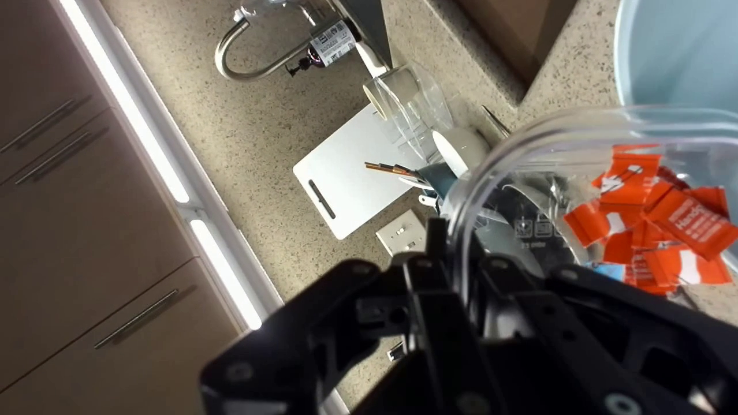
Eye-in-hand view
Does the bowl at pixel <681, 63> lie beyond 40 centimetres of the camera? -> No.
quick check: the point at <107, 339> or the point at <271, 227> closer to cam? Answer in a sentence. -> The point at <107, 339> is closer.
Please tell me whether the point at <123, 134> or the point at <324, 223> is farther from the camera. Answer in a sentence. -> That's the point at <324, 223>.
